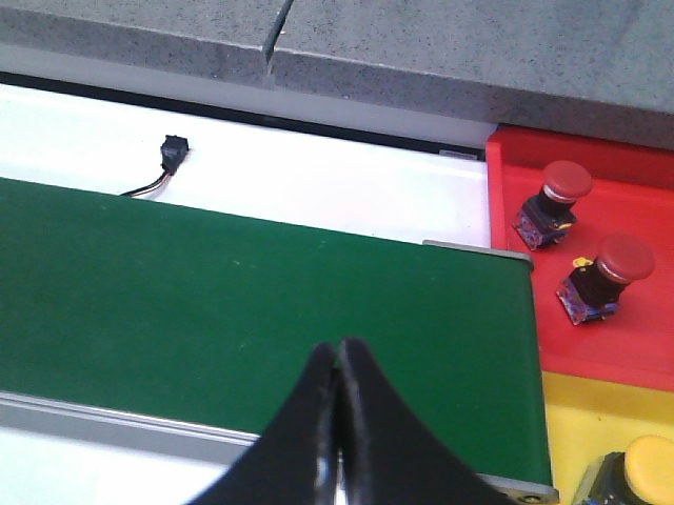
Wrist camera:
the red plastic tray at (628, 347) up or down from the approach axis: Down
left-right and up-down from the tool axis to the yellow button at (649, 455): Right by 165 millimetres, then down by 135 millimetres
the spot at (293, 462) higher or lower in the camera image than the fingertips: Lower
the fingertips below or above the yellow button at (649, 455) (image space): Above
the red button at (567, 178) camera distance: 404 millimetres
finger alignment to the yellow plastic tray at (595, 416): Right by 179 millimetres, then down by 174 millimetres
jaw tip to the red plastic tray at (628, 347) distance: 365 millimetres
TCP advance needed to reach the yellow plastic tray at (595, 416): 204 millimetres
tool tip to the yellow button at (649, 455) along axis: 125 millimetres
